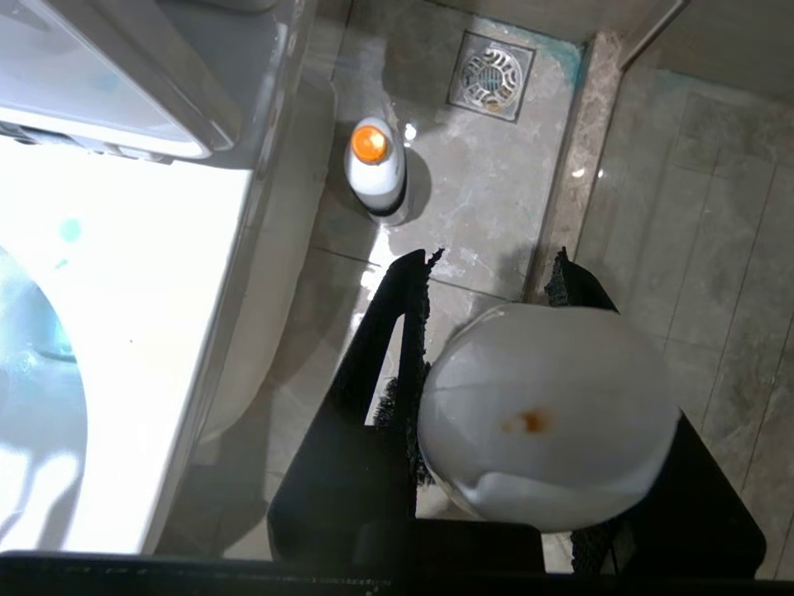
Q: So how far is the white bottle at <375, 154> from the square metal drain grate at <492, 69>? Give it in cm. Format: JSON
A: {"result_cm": 35.4}
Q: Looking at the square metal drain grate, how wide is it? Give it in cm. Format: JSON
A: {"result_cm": 10.1}
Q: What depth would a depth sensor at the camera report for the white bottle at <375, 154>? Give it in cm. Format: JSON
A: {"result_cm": 47.3}
